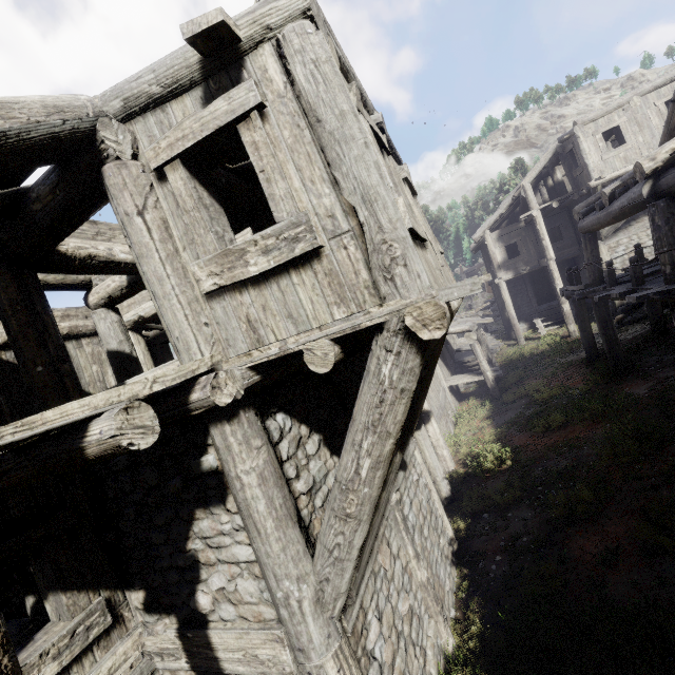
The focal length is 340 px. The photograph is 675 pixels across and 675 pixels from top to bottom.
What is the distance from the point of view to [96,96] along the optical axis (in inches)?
139

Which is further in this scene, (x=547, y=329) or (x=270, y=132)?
(x=547, y=329)

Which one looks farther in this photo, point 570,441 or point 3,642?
point 570,441

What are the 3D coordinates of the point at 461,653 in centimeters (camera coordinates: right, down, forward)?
(210, 536, 573)

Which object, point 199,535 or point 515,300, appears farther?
point 515,300

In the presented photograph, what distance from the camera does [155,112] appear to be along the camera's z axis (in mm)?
3336

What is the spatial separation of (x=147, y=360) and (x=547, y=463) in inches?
475

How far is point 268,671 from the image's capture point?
350 cm

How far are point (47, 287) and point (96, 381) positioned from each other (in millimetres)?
3558

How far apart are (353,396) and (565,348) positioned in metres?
15.6

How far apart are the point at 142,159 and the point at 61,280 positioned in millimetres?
4876

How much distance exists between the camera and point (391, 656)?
4176 millimetres

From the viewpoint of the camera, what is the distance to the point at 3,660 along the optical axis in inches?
64.2

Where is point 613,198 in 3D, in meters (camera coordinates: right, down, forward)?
(7.33, -3.69, 8.97)

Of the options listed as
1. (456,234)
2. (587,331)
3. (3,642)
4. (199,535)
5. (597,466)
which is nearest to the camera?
(3,642)

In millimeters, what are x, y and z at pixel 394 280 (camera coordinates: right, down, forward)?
(450, -450, 2645)

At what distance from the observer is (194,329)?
335cm

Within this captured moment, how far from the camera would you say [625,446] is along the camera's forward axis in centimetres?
753

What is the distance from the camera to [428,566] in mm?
6172

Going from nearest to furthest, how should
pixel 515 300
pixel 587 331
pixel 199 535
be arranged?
pixel 199 535
pixel 587 331
pixel 515 300

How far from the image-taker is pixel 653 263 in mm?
11008

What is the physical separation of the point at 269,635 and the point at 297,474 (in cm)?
154

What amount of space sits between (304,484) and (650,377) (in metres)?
11.9
